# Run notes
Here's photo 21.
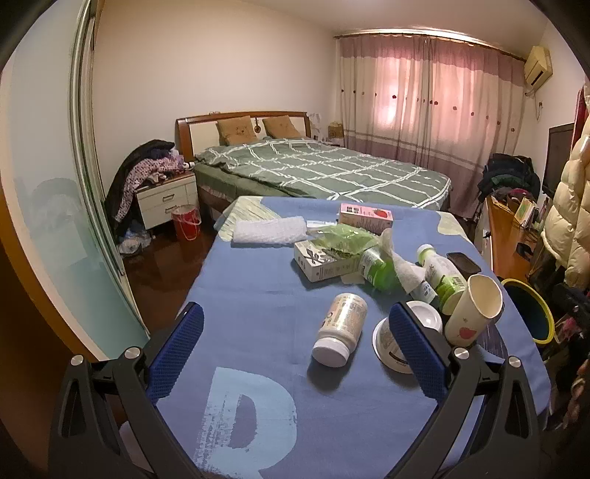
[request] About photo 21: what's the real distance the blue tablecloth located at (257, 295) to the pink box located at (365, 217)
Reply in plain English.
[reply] The distance from the blue tablecloth located at (257, 295) to the pink box located at (365, 217) is 11.3 inches.
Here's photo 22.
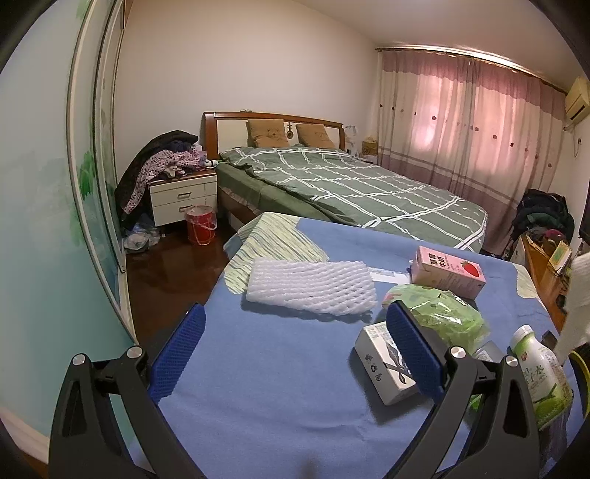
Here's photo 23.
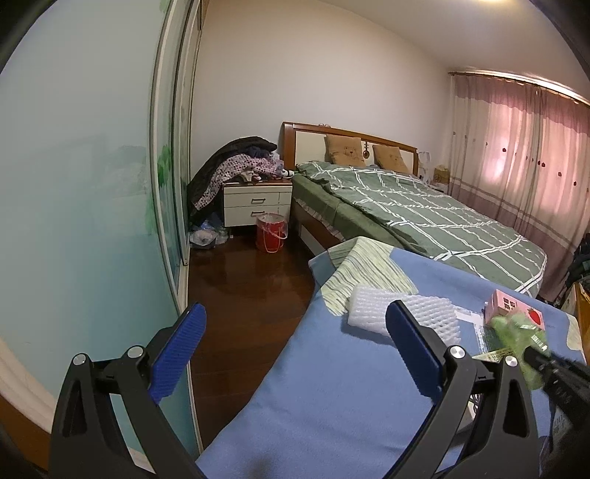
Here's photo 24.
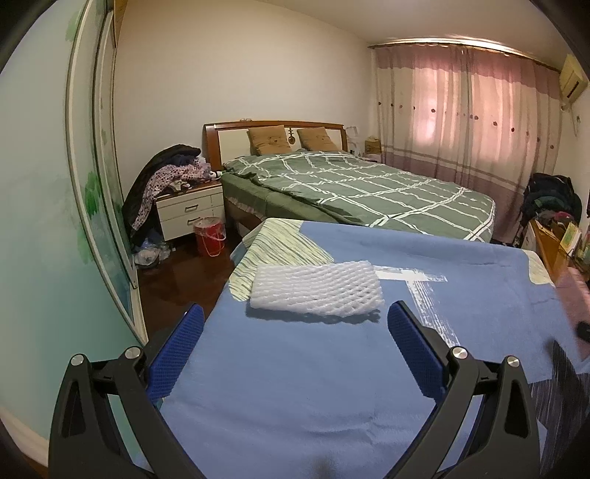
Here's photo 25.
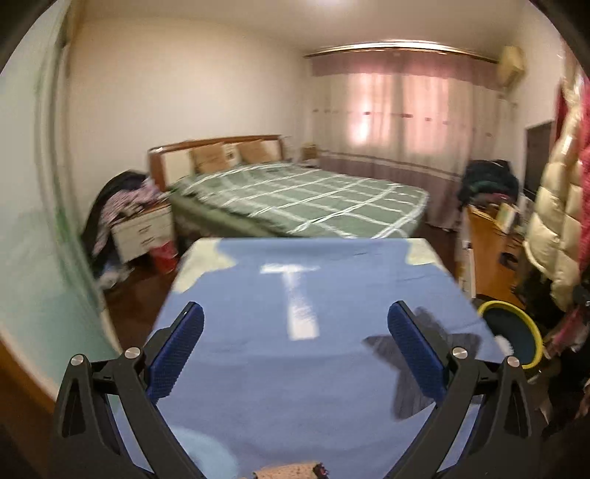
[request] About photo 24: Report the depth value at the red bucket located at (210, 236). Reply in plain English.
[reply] The distance from the camera to the red bucket located at (210, 236) comes out to 65.3 inches.
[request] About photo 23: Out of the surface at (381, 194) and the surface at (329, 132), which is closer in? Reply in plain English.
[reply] Measured from the camera, the closer of the surface at (381, 194) and the surface at (329, 132) is the surface at (381, 194).
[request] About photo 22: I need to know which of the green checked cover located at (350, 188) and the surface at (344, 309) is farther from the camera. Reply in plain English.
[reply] Checking the green checked cover located at (350, 188) against the surface at (344, 309), the farther from the camera turns out to be the green checked cover located at (350, 188).
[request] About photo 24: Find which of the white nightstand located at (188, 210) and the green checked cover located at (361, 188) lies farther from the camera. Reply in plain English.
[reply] Comparing how far the white nightstand located at (188, 210) and the green checked cover located at (361, 188) are from the camera, the farther is the white nightstand.
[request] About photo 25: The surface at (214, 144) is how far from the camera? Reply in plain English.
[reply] The surface at (214, 144) lies at roughly 89.1 inches from the camera.
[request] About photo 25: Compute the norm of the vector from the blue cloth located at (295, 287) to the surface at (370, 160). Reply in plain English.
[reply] The distance from the blue cloth located at (295, 287) to the surface at (370, 160) is 122.1 inches.
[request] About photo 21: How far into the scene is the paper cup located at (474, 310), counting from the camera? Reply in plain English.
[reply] In camera coordinates, the paper cup located at (474, 310) has a depth of 7.6 inches.
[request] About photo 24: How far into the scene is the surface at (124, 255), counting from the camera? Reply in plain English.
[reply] The surface at (124, 255) lies at roughly 47.1 inches from the camera.
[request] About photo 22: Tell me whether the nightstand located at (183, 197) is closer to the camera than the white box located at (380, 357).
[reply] no
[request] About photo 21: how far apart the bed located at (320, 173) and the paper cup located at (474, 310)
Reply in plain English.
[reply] The distance from the bed located at (320, 173) to the paper cup located at (474, 310) is 59.5 inches.
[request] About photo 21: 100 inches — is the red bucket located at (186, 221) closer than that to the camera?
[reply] yes
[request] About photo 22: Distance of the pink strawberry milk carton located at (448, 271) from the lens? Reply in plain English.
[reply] The distance from the camera to the pink strawberry milk carton located at (448, 271) is 10.3 inches.
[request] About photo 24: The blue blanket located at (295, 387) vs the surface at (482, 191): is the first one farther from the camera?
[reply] no
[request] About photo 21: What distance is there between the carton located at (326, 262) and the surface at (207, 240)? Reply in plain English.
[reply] distance from the carton located at (326, 262) to the surface at (207, 240) is roughly 67.1 inches
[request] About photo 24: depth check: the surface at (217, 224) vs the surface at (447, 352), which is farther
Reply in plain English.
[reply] Out of the surface at (217, 224) and the surface at (447, 352), the one further from the camera is the surface at (217, 224).
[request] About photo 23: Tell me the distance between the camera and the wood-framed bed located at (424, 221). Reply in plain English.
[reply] The wood-framed bed located at (424, 221) sits 47.3 inches from the camera.
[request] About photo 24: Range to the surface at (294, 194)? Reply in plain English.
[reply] As far as I can tell, the surface at (294, 194) is 50.3 inches from the camera.
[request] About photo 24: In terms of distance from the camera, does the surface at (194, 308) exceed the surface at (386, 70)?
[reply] no
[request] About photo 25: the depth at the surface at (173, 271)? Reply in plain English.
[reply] Relative to the camera, the surface at (173, 271) sits at a depth of 68.8 inches.
